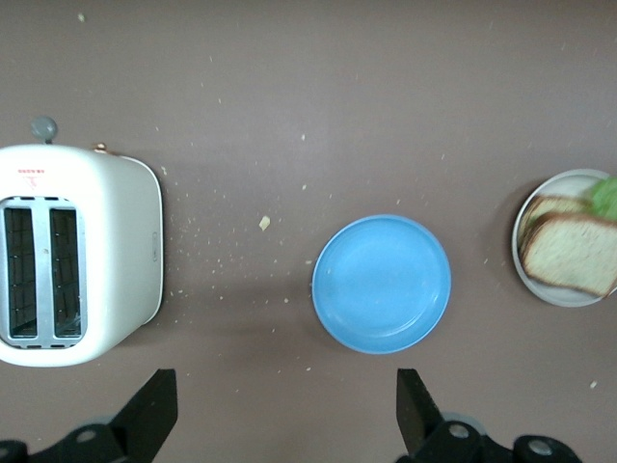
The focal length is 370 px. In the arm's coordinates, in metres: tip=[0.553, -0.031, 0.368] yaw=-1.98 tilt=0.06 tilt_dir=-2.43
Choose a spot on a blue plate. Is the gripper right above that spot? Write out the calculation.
Blue plate: pixel (382, 282)
Where the gripper would land: (291, 249)
Offset right in the picture ≈ 0.131 m
Offset up in the picture ≈ -0.051 m
Picture right, in the arm's axes = (cos(yaw), sin(yaw)) = (cos(-1.98), sin(-1.98)) = (-0.398, -0.917)
Picture up, in the arm's axes = (-sin(yaw), cos(yaw)) = (0.917, -0.398)
Move = offset right × picture right + offset up × picture up = 0.131 × (-0.398, -0.917) + (-0.051) × (0.917, -0.398) = (-0.099, -0.100) m
Goal = tip + move = (0.553, -0.031) + (-0.099, -0.100) = (0.454, -0.131) m
Distance to move = √((-0.099)² + (-0.100)²) = 0.141 m
Lined up (within 0.02 m)? 0.141 ≥ 0.02, so no
